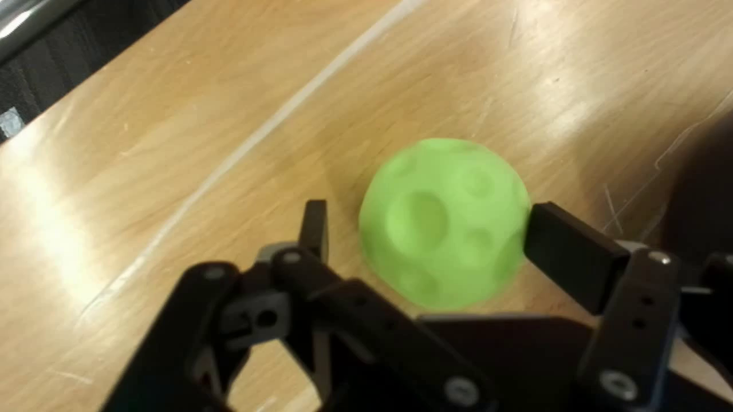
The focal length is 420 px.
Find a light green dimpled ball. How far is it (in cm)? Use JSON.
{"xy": [444, 215], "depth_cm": 13.9}
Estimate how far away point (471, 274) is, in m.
0.14
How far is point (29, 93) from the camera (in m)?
0.17
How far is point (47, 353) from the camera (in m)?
0.17
